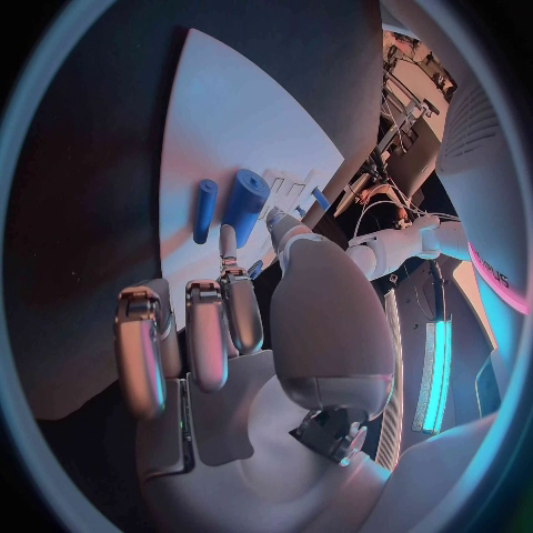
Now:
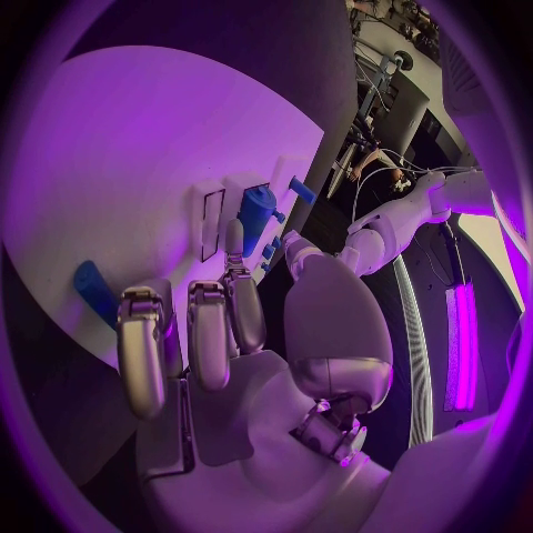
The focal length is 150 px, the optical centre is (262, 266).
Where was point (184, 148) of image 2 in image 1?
[273, 148]
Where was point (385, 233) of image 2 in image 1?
[378, 253]
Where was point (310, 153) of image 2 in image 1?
[330, 173]
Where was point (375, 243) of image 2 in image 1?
[369, 258]
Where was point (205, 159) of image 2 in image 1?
[278, 158]
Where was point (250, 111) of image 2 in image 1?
[306, 138]
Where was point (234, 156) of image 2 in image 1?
[290, 161]
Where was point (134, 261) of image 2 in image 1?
[223, 199]
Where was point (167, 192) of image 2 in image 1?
[256, 167]
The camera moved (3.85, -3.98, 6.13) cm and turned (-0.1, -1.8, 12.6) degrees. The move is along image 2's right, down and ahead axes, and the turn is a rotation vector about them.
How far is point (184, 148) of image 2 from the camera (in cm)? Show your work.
Same point in image 1: (273, 148)
Lens distortion: too large to triangulate
Depth ≈ 6.9 cm
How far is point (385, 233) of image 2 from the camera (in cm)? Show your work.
Same point in image 1: (378, 253)
Lens distortion: too large to triangulate
Depth ≈ 27.3 cm
